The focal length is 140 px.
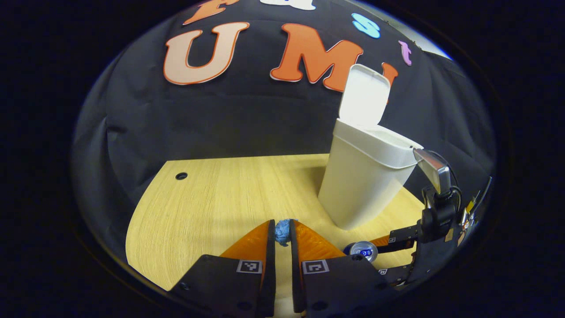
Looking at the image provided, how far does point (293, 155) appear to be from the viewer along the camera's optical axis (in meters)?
0.631

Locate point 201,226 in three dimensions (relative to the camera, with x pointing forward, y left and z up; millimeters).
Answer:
(295, 217, -199)

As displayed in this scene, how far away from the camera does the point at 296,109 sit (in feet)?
1.629

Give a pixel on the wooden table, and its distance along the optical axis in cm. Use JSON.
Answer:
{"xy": [212, 198], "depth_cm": 37.9}

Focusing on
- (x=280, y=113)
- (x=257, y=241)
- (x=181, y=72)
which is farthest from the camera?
(x=280, y=113)

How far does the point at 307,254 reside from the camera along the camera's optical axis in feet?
0.247

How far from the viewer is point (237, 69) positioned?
341 millimetres

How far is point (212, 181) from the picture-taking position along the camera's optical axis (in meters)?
0.439

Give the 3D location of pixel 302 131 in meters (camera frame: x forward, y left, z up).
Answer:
(0.563, -0.079, 0.136)

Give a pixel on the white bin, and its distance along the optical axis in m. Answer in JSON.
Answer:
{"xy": [364, 185], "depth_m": 0.229}

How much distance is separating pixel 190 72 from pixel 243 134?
330mm

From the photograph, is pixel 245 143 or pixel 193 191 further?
pixel 245 143

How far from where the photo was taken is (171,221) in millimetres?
273

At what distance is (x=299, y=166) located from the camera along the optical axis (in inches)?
22.47

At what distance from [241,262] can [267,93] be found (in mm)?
494

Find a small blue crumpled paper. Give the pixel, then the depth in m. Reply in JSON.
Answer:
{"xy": [282, 231], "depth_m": 0.122}

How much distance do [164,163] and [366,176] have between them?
69.6 cm

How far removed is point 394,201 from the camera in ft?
1.456

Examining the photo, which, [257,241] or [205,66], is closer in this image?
[257,241]

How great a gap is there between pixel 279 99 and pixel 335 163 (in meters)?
0.321

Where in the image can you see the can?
(362, 251)
